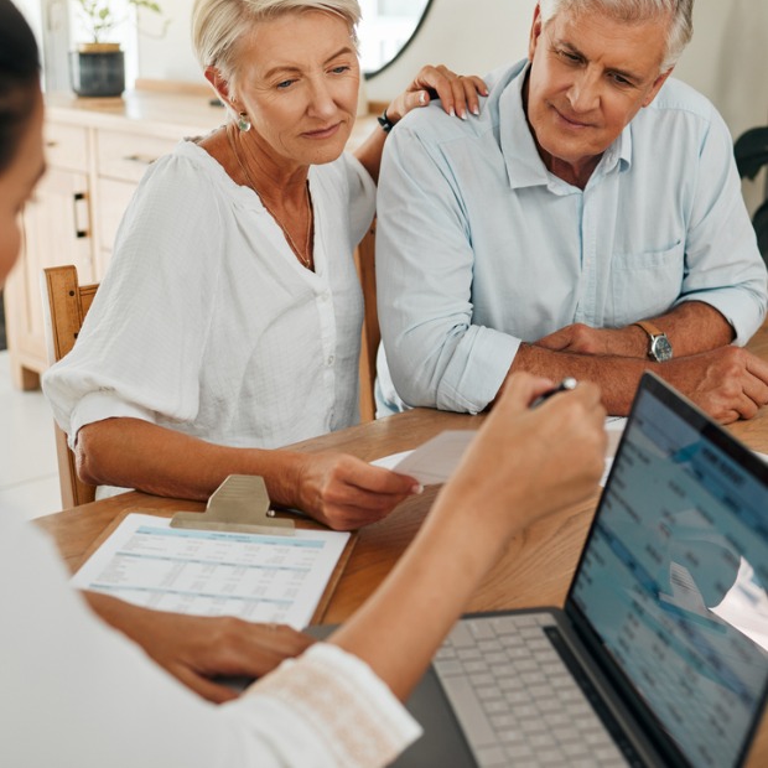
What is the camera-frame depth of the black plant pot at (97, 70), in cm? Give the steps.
Edges: (97, 42), (97, 97)
True size parallel to the image plane ≈ 19.5 cm
Size in the image = 97 - 42 = 55 px
Focal length ≈ 1050 px
Distance = focal length * true size / size in the image = 1050 * 19.5 / 55 = 372.3 cm
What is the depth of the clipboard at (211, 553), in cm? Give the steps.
Edges: (107, 537), (336, 569)
True size parallel to the image plane ≈ 23.8 cm
Size in the image = sqrt((336 - 107)^2 + (569 - 537)^2) = 231 px
Distance = focal length * true size / size in the image = 1050 * 23.8 / 231 = 108.2 cm
